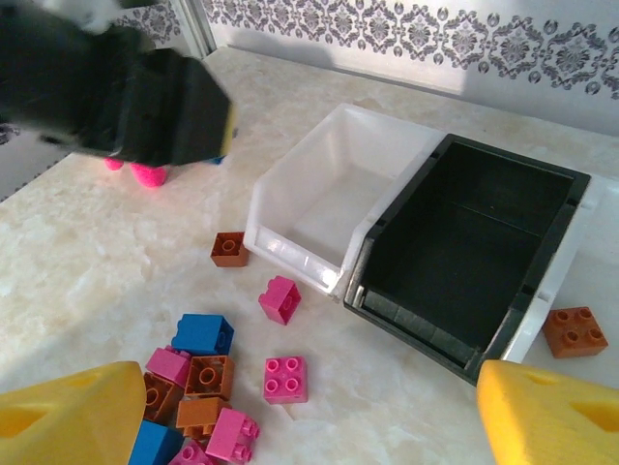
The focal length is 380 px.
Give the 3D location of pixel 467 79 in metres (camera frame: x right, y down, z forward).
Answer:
(0.206, -0.204, 0.492)

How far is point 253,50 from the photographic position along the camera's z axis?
2.311 feet

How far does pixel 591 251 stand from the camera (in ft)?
1.078

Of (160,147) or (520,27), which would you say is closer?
(160,147)

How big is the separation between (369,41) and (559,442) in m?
0.574

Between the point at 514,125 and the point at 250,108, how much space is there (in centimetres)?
36.7

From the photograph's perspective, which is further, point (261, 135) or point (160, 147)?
point (261, 135)

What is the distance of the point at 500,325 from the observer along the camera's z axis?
0.821 ft

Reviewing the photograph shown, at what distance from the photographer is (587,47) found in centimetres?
39.0

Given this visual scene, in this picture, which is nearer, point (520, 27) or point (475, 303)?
point (475, 303)

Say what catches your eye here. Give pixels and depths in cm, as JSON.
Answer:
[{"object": "black container", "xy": [463, 232], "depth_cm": 37.4}, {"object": "orange brick", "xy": [574, 331], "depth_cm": 27.7}]

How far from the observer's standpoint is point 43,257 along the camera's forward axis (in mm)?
460

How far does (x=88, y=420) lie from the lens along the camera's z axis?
7.1cm

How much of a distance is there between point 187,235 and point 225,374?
0.188 meters

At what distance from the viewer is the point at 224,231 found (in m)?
0.434

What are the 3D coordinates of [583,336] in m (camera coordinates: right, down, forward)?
(0.201, 0.073, 0.277)

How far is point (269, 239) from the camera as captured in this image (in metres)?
0.366

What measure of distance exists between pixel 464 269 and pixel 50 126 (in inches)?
12.83
